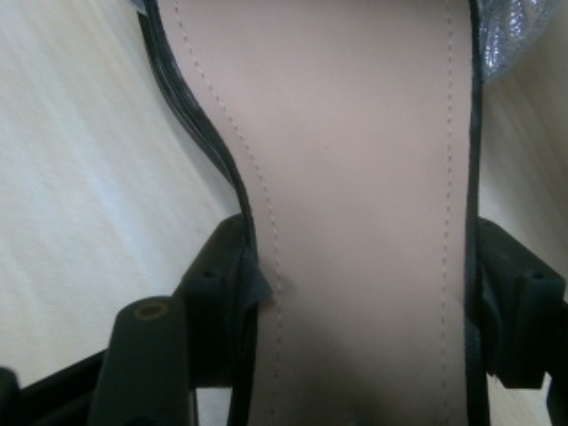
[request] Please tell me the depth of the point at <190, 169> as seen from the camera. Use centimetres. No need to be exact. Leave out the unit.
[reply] 12
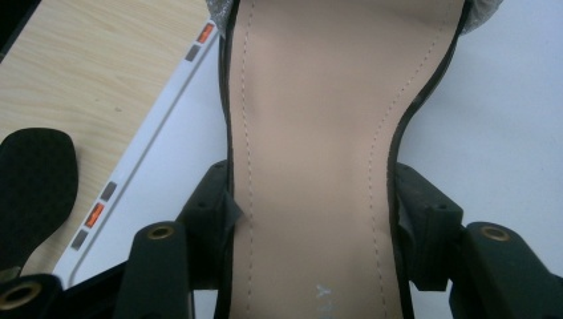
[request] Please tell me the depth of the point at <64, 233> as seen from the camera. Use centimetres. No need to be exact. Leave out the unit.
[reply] 33
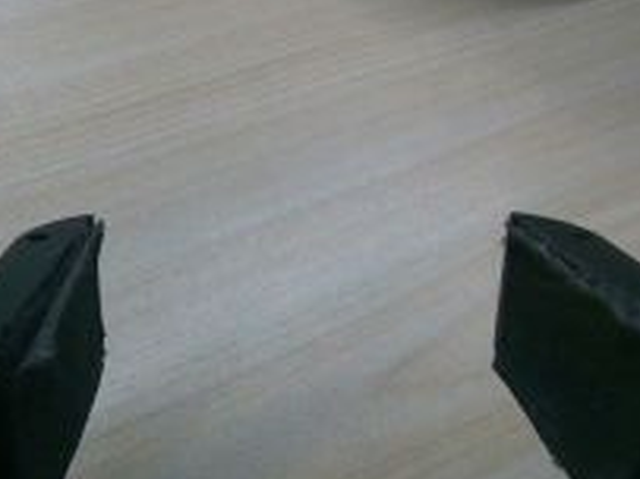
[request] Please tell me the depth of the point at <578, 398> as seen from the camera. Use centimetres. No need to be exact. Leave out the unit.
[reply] 8
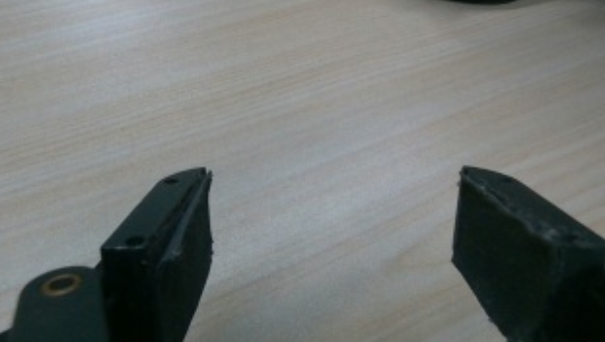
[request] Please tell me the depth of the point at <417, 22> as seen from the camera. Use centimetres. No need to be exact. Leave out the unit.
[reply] 20
